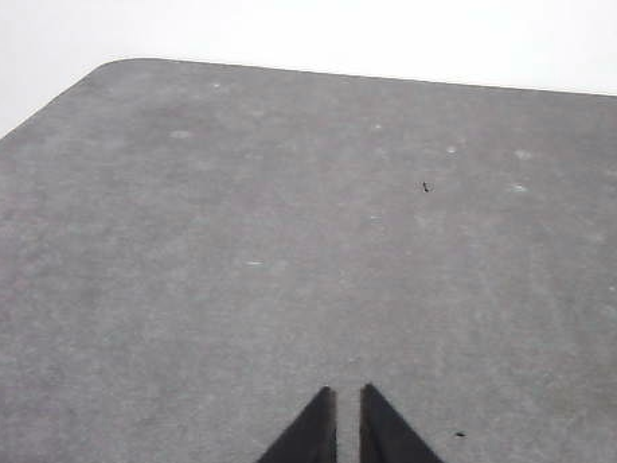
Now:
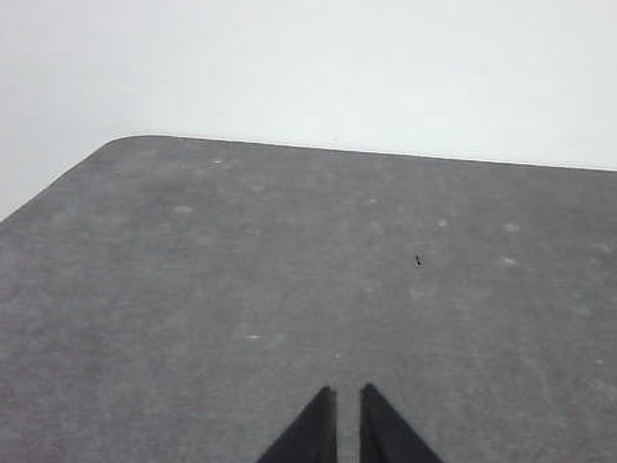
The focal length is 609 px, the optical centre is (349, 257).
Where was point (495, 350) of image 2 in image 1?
[504, 277]
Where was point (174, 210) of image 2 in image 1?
[170, 135]
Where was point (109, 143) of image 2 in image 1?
[101, 66]
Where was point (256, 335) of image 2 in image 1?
[257, 261]
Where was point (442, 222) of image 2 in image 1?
[451, 149]
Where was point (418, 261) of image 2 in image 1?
[426, 188]
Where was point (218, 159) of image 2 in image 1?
[216, 83]
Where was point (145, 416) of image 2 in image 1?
[145, 340]
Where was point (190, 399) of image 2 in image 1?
[190, 324]
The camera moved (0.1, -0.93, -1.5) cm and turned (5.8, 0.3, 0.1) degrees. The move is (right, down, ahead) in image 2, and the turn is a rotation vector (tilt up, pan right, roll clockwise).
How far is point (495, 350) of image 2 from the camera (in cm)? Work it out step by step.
In image 1: (504, 277)
Lens distortion: small
With the camera's turn undone = (504, 277) rotated by (-5.8, -0.3, -0.1) degrees = (502, 339)
Disparity in y = 339 - 350 = -11 px
Pixels from centre = 339 - 257 = 82 px
Depth = (focal length · move down - pixels from centre · move ahead) / disparity = (609 · (-0.93) - 82 · (-1.5)) / (-11) = (-566.37 - (-123)) / (-11) = -443.37 / (-11) = 40.3 cm
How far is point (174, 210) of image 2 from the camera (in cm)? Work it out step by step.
In image 1: (170, 135)
Lens distortion: small
With the camera's turn undone = (170, 135) rotated by (-5.8, -0.3, -0.1) degrees = (169, 198)
Disparity in y = 198 - 210 = -12 px
Pixels from centre = 198 - 257 = -59 px
Depth = (focal length · move down - pixels from centre · move ahead) / disparity = (609 · (-0.93) - (-59) · (-1.5)) / (-12) = (-566.37 - 88.5) / (-12) = -654.87 / (-12) = 54.6 cm
